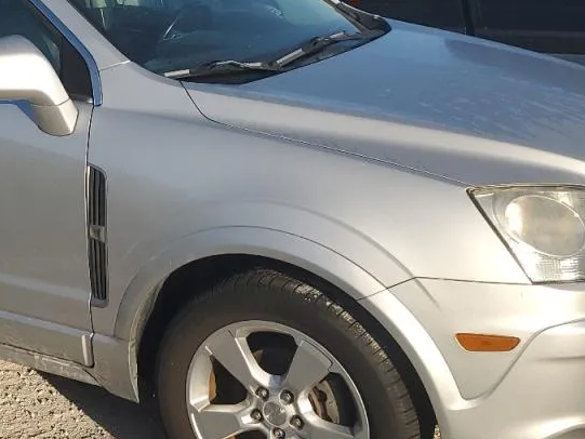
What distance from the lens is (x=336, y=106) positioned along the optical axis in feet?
9.87

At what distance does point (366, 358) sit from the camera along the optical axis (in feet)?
9.23

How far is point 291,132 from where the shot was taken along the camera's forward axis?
292cm

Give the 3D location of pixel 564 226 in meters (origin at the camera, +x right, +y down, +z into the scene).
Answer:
(0.66, 0.02, 2.80)

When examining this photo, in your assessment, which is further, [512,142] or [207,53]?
[207,53]

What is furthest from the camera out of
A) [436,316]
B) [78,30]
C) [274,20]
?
[274,20]

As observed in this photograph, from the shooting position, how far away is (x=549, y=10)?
769 cm

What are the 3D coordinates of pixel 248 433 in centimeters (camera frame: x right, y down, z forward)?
(-13, 61, 316)

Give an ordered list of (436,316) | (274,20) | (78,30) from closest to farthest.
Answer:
(436,316), (78,30), (274,20)

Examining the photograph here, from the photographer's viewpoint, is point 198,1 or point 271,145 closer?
point 271,145

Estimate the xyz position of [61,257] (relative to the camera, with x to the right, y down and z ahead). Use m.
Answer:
(-0.68, 0.11, 3.20)

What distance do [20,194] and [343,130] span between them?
993mm

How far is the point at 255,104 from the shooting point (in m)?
3.01

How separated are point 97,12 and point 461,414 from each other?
161 cm

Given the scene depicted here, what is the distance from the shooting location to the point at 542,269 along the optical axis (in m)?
2.75

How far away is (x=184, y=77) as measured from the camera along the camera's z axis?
317cm

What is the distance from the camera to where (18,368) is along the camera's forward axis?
417 centimetres

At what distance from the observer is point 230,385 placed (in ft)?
10.4

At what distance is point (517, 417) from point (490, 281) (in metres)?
0.36

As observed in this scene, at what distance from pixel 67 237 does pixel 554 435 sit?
1.42 meters

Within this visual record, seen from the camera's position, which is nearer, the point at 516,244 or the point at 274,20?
the point at 516,244

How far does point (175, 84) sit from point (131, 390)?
925mm

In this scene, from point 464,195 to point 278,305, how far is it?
550 millimetres
